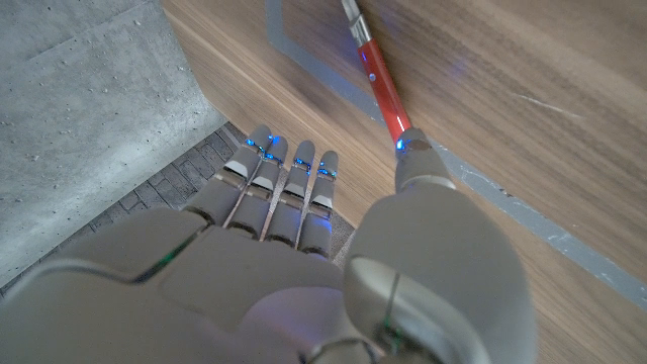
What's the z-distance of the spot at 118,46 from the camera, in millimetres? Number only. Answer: 311
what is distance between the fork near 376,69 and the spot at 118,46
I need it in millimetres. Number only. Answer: 371
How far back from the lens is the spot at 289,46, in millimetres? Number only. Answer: 205
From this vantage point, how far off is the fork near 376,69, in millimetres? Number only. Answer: 152
